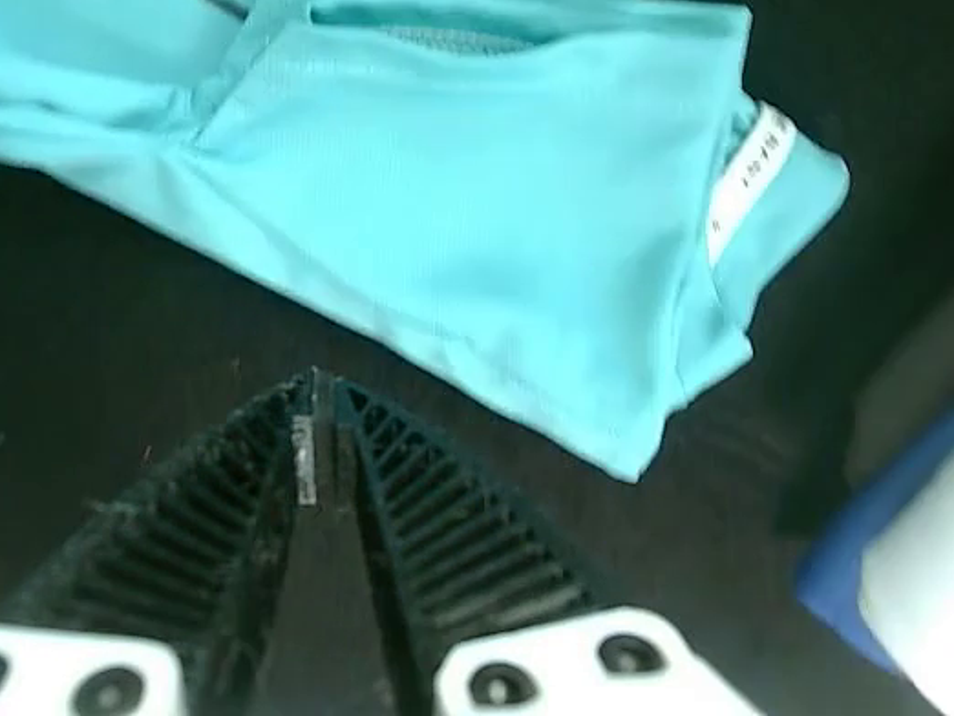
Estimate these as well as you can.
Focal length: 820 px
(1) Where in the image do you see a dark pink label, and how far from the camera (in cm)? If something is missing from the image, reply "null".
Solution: null
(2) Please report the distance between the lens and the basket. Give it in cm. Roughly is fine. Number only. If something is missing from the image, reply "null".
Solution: null
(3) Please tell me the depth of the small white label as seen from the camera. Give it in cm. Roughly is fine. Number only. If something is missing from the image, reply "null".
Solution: 22
